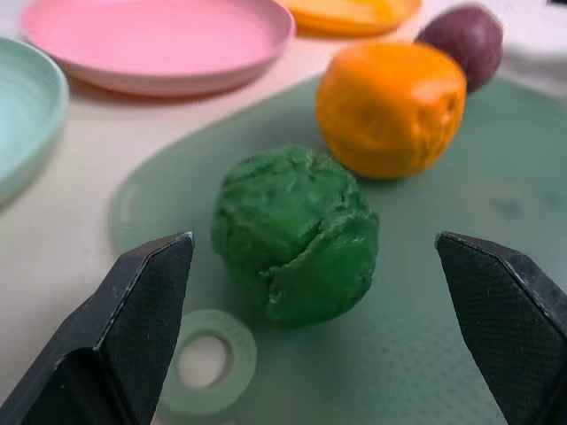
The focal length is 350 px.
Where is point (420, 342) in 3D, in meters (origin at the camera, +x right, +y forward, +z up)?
(0.051, 0.129, -0.048)

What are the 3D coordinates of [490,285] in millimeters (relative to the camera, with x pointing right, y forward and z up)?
(46, 76, -16)

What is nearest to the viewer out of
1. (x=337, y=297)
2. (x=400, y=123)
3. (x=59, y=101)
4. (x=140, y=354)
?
(x=140, y=354)

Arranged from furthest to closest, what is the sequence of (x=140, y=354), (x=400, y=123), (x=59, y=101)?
(x=59, y=101)
(x=400, y=123)
(x=140, y=354)

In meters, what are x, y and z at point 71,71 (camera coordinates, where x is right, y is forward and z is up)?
(-0.129, 0.211, 0.087)

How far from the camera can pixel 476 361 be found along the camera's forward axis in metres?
0.082

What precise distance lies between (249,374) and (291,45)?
0.271 metres

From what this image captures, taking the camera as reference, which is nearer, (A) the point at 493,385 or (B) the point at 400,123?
(A) the point at 493,385

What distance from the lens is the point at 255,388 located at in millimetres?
116

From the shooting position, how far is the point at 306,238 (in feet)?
0.342

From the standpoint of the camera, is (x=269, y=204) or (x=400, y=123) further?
(x=400, y=123)

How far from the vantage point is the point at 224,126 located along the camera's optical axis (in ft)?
0.694

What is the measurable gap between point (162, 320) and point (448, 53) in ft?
0.752

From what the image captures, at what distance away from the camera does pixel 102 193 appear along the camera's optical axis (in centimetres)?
17.0

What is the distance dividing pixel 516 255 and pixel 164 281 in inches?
3.11

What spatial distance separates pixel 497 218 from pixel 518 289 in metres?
0.127

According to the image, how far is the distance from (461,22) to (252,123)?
0.471 ft

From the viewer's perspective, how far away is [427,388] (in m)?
0.119

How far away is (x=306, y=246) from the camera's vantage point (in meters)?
0.104

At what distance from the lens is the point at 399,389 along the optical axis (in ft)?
0.388

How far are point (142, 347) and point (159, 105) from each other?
0.629 ft

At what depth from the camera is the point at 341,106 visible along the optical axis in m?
0.161

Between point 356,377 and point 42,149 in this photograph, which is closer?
point 356,377
